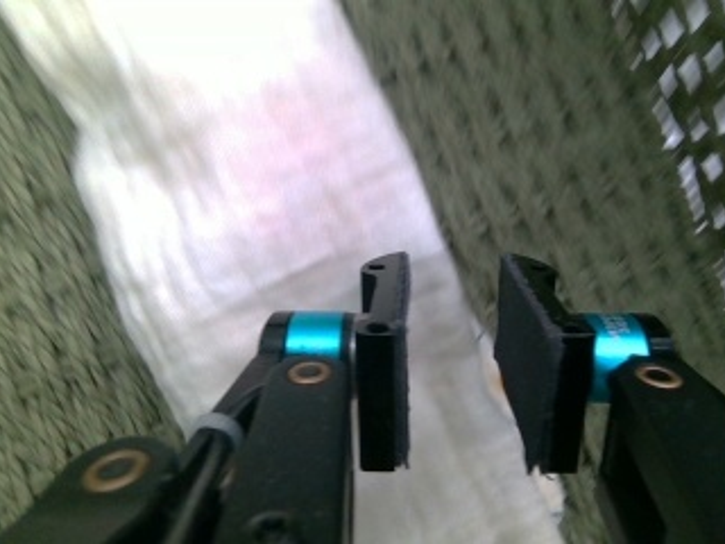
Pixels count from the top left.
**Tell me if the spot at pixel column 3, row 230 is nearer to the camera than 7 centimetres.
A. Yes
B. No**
B. No

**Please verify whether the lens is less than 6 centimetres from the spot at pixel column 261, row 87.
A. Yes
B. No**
B. No

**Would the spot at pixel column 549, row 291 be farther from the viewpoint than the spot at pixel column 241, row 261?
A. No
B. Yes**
A. No

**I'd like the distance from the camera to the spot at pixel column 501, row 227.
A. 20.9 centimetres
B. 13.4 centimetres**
B. 13.4 centimetres

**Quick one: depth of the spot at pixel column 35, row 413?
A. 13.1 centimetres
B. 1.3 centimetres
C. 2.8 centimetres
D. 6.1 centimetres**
A. 13.1 centimetres

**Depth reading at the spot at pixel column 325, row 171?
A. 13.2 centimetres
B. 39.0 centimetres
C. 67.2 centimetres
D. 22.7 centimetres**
A. 13.2 centimetres

